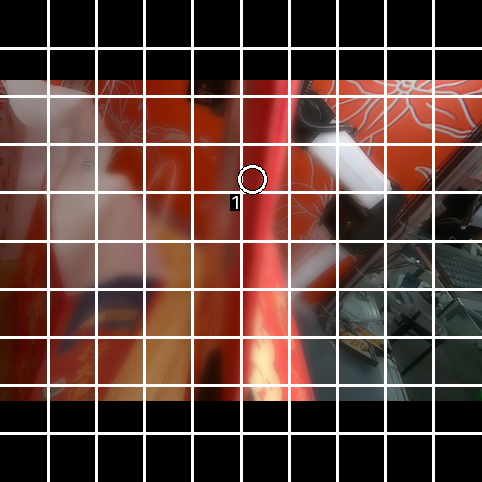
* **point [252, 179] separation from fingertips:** 0.065 m.
